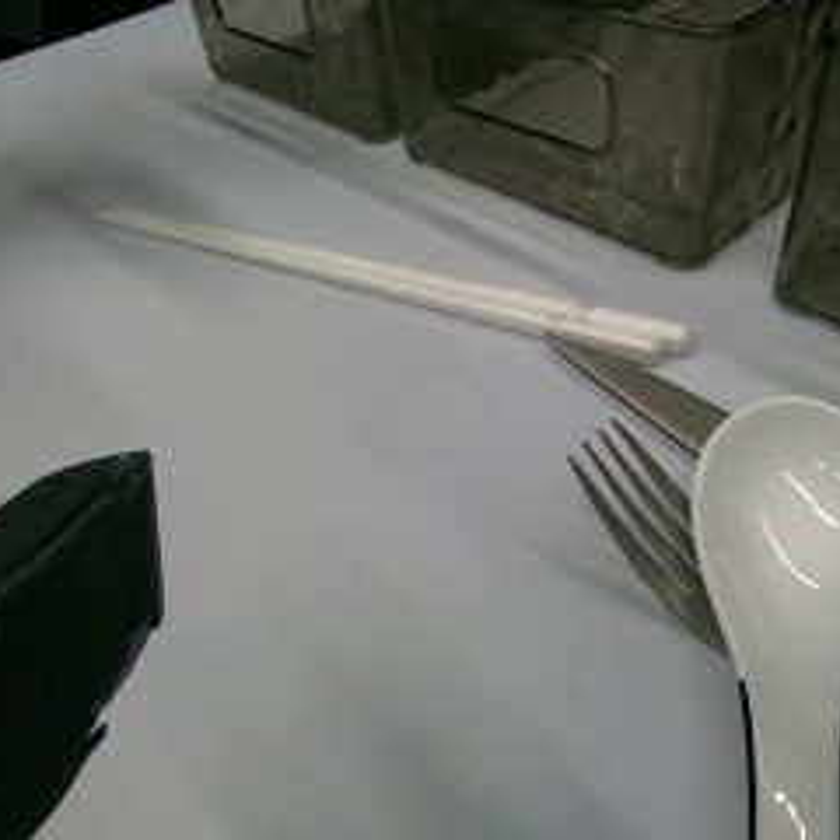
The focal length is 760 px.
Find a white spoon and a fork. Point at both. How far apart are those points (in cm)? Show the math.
White spoon: at (792, 481), depth ≈ 16.2 cm
Fork: at (656, 540), depth ≈ 17.9 cm
Gap across the image ≈ 2.9 cm
Depth gap = 17.9 − 16.2 = 1.7 cm
Total distance = √(gap across the image² + depth gap²) = √(2.9² + 1.7²) = 3.4 cm
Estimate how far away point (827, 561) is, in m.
0.152
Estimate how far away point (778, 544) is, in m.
0.158
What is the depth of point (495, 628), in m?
0.170
